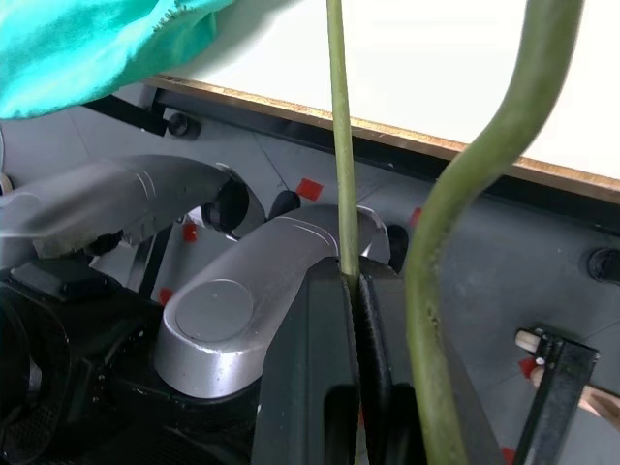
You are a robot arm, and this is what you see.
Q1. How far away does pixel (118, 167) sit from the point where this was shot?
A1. Roughly 401 mm

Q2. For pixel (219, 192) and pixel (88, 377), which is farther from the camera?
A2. Pixel (219, 192)

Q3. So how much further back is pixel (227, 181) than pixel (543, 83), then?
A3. Roughly 502 mm

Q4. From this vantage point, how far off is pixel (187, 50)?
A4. Roughly 186 mm

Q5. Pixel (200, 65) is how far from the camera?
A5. Roughly 191 mm

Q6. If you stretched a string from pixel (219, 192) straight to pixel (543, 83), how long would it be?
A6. Roughly 507 mm

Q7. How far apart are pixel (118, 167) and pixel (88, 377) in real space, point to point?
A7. Roughly 238 mm

